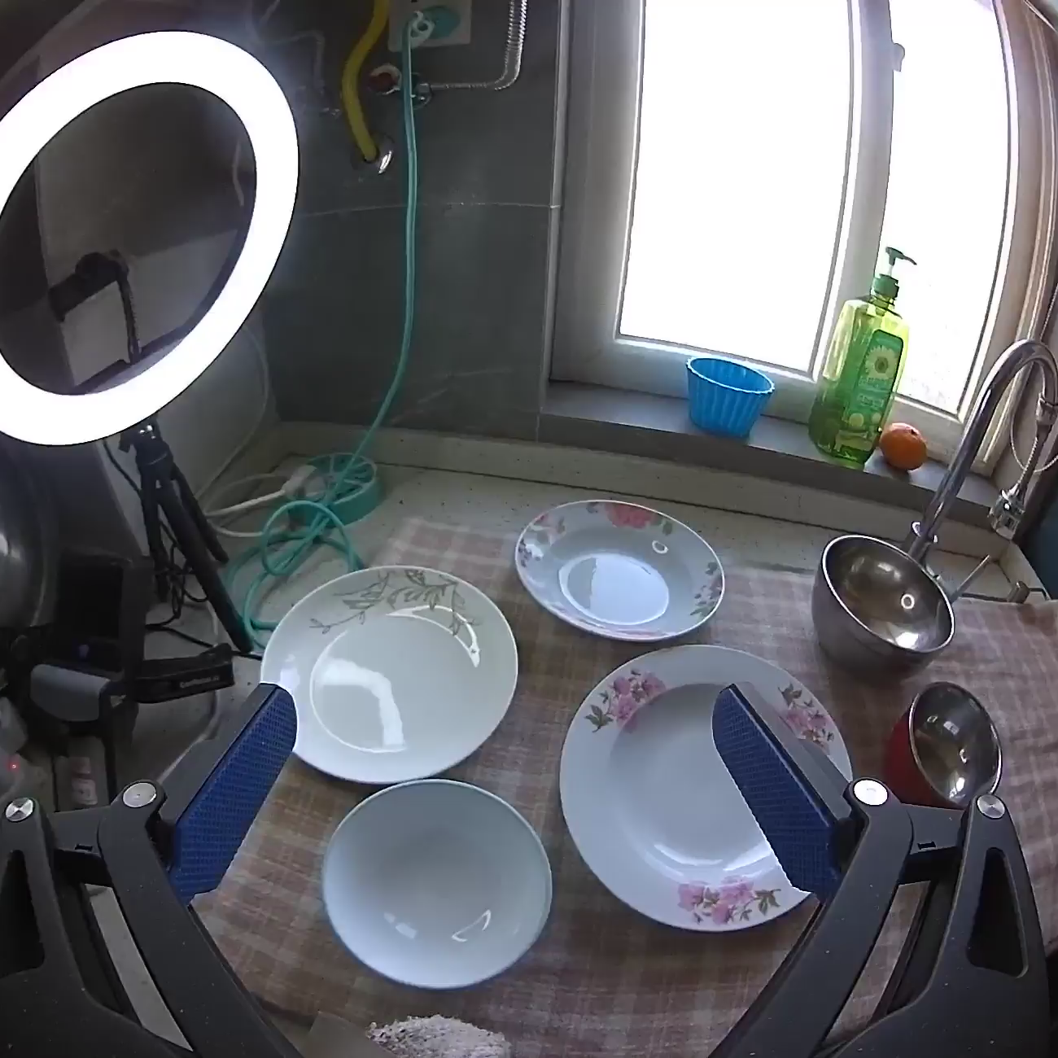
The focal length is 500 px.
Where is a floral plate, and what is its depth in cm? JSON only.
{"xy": [620, 570], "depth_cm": 44.0}
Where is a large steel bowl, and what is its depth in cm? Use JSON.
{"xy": [882, 615], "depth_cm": 34.7}
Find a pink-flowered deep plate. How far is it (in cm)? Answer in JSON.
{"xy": [661, 824], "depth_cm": 25.6}
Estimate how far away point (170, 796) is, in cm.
6.2
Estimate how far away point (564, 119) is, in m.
0.398
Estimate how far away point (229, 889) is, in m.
0.210
